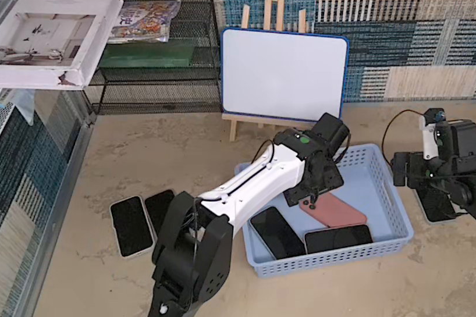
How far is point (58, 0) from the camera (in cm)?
83.5
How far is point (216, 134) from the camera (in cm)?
115.2
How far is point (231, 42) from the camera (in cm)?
105.4
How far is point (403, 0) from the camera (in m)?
1.035
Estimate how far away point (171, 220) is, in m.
0.583
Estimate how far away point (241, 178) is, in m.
0.630
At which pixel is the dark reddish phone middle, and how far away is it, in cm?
(434, 212), 101.2 cm
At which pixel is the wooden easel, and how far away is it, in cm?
(279, 0), 98.7 cm
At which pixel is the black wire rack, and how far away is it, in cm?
(178, 74), 117.1 cm
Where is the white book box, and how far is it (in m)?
(56, 33), 0.767 m
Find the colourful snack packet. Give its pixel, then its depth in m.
(143, 20), 0.865 m
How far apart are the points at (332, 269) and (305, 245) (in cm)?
7.4
